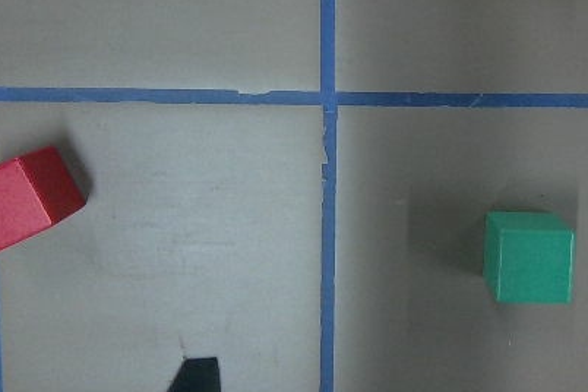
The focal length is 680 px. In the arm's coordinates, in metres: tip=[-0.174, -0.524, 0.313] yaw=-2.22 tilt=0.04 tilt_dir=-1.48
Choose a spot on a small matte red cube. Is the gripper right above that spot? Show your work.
Small matte red cube: at (25, 195)
Spot straight below the gripper: (377, 168)
Offset right in the picture ≈ -0.224 m
Offset up in the picture ≈ -0.003 m
Picture right, in the arm's axes = (cos(yaw), sin(yaw)) = (cos(-2.22), sin(-2.22)) = (-0.605, -0.797)
Picture up, in the arm's axes = (-sin(yaw), cos(yaw)) = (0.797, -0.605)
Move = offset right · picture right + offset up · picture up = -0.224 · (-0.605, -0.797) + (-0.003) · (0.797, -0.605) = (0.133, 0.180) m
Goal = tip + move = (-0.174, -0.524) + (0.133, 0.180) = (-0.041, -0.344) m
Length of the move = √(0.133² + 0.180²) = 0.224 m
Lined up (within 0.02 m)? 0.224 ≥ 0.02, so no
